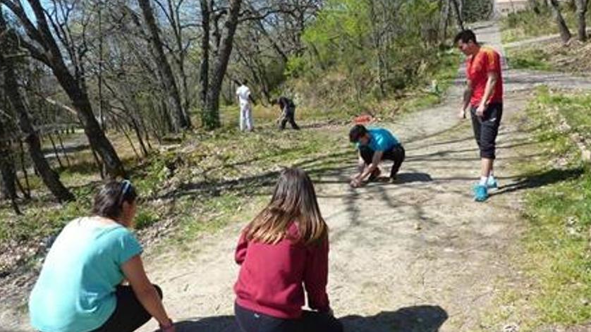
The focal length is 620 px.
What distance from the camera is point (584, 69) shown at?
61.8 feet

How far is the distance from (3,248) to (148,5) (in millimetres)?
9973

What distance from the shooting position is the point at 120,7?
793 inches

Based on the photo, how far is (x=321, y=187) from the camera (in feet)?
27.8

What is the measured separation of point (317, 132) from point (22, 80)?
30.7 feet

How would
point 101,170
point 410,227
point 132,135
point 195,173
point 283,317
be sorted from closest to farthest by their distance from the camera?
point 283,317, point 410,227, point 195,173, point 101,170, point 132,135

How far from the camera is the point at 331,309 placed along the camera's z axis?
4418 mm

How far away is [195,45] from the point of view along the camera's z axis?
145ft

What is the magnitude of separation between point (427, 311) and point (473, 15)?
67237 mm

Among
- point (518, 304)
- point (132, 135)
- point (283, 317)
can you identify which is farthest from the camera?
point (132, 135)

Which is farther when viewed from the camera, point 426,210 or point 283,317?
point 426,210

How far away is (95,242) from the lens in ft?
12.3

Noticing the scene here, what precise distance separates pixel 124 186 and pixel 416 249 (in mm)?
2836

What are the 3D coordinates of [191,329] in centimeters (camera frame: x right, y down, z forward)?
(-81, 128, 485)

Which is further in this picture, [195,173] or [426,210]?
[195,173]

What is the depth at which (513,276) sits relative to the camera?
4827 millimetres

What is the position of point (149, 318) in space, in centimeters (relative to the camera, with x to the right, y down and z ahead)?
(-100, 105, 426)

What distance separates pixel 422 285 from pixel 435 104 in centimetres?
1104

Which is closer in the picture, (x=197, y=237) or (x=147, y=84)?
(x=197, y=237)

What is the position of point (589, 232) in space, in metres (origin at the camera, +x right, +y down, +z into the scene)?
(2.47, 0.56, 5.22)

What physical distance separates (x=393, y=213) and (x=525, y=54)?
20.9 m

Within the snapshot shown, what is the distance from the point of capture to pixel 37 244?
8.89 meters

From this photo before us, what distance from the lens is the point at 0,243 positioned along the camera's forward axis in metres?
9.90
